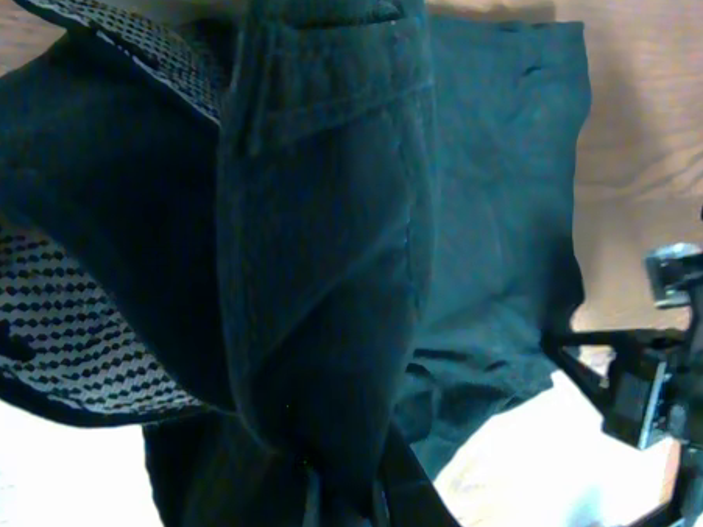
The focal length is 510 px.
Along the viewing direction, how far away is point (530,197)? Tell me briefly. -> Roughly 403mm from the viewpoint.
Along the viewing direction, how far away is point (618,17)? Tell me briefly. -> Roughly 427mm from the viewpoint.
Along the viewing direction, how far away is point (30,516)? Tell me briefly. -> Roughly 253mm from the viewpoint.
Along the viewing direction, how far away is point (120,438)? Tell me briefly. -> Roughly 271mm from the viewpoint.
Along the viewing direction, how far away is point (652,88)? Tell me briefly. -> Roughly 472mm from the viewpoint.
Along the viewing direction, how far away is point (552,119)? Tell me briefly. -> Roughly 398mm from the viewpoint.
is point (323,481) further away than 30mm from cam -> Yes.
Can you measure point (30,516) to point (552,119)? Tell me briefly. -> 428mm or so.
